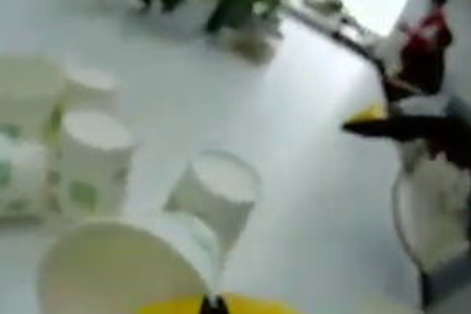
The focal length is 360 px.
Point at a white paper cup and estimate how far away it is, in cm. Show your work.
Location: (218, 188)
Endpoints: (183, 172), (246, 215)
Size in pixels = √((246 - 183)² + (215 - 172)²) = 76 px
Actual size ≈ 5.0 cm
Distance from the camera = focal length · actual size / size in pixels = 360 · 5.0 / 76 = 23.7 cm
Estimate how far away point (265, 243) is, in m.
0.322
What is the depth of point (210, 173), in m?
0.235
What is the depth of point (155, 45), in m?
0.650
